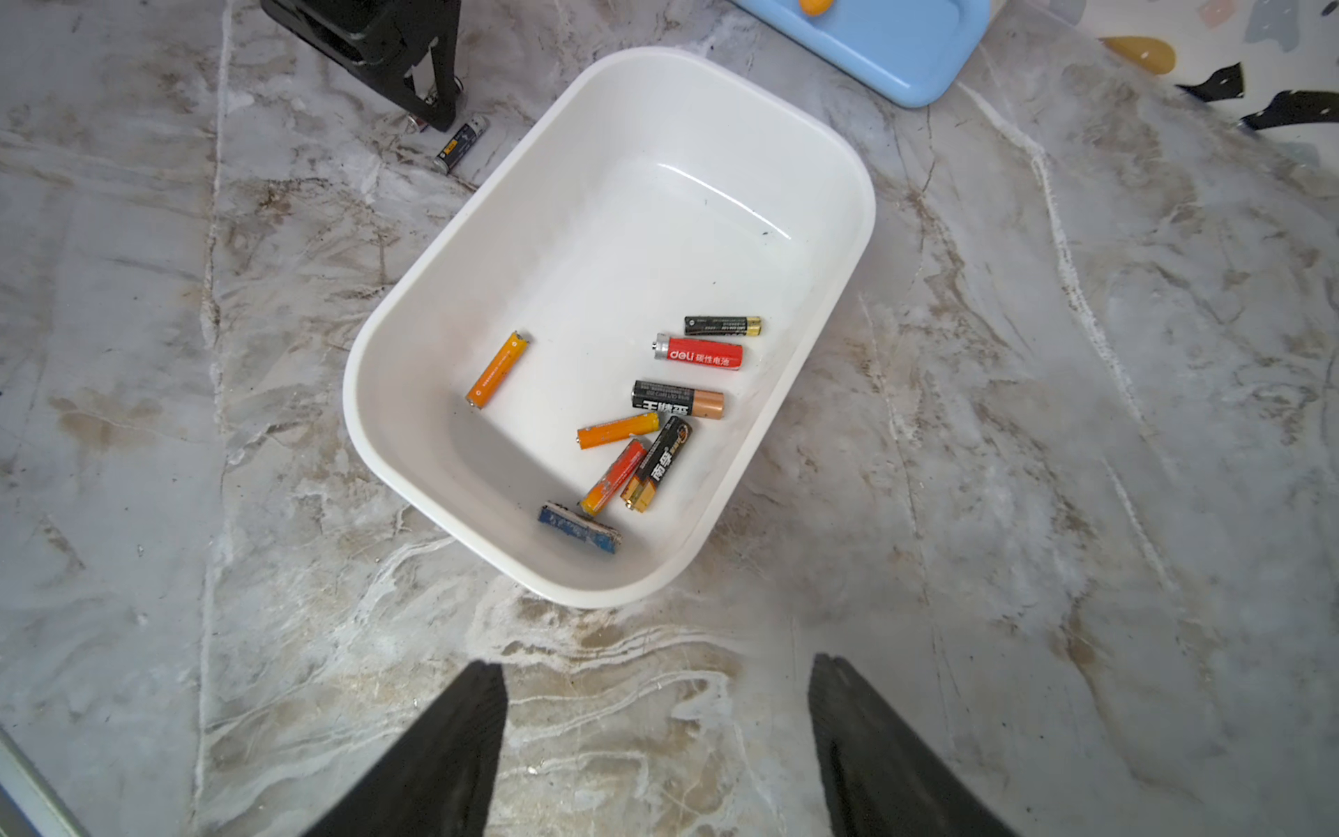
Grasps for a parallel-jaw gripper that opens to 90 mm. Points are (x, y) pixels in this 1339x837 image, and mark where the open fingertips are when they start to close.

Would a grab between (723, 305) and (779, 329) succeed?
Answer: No

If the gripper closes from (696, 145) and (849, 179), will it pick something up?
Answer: No

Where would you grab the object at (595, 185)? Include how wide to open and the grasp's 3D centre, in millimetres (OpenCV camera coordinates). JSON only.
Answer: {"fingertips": [[637, 352], [789, 400]], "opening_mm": 89, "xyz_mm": [30, -21, 265]}

